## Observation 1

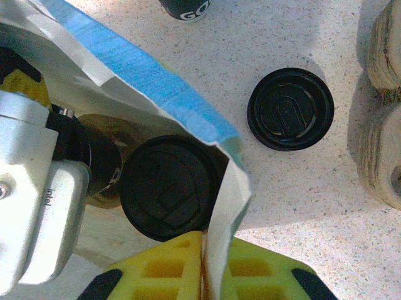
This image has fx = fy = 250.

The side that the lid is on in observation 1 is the right.
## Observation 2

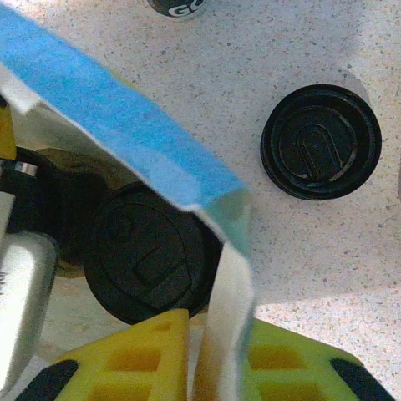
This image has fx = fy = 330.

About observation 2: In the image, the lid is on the right.
